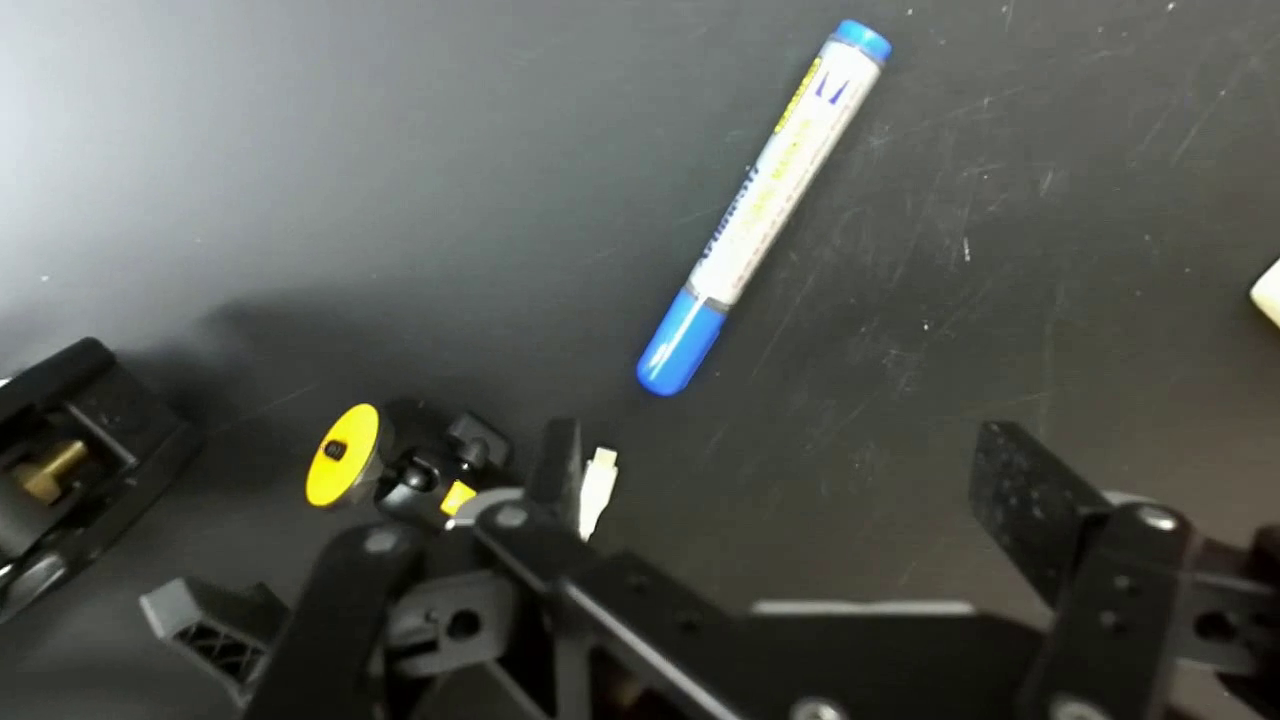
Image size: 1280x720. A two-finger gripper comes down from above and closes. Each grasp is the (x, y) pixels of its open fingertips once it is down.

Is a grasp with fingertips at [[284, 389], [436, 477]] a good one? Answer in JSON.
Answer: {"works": true}

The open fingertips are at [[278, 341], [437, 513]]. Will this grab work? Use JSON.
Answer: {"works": false, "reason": "blocked"}

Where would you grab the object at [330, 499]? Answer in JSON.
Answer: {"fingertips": [[305, 402], [420, 462]]}

